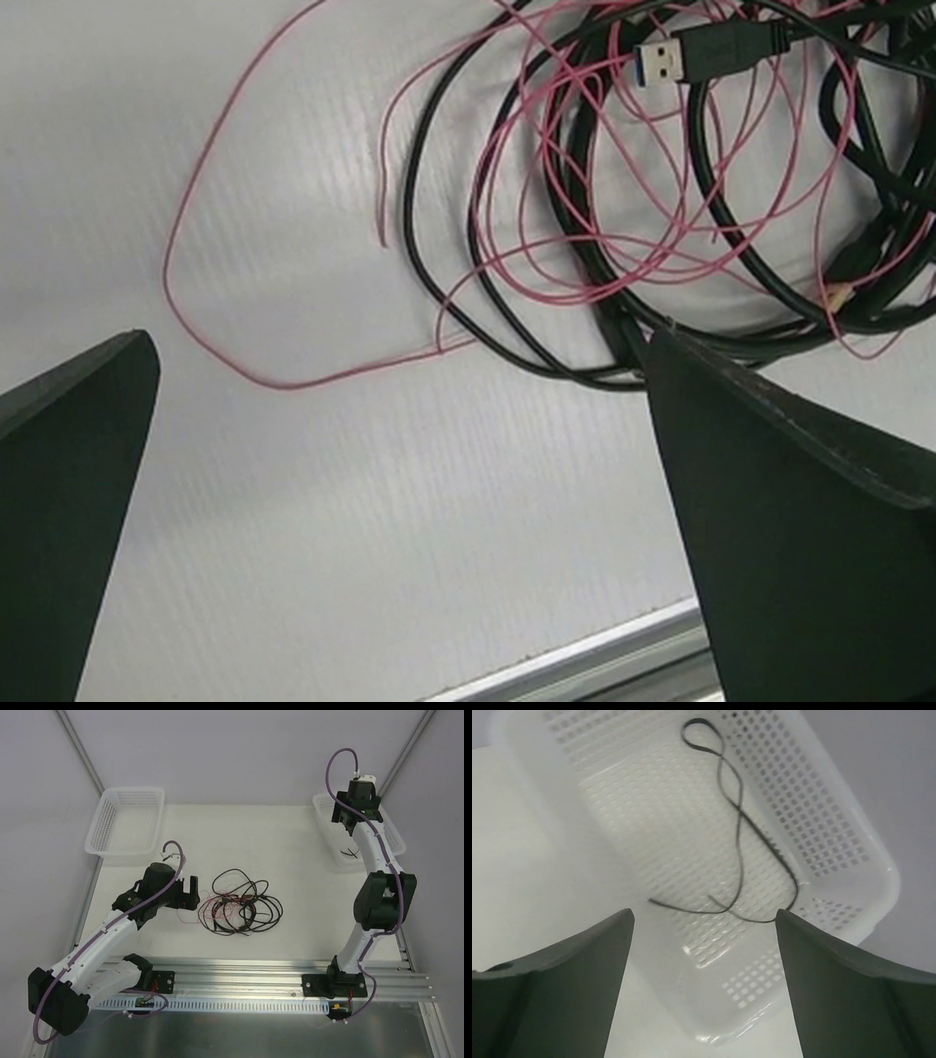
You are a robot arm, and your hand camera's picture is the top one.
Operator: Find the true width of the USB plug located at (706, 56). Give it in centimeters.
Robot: 1.6 cm.
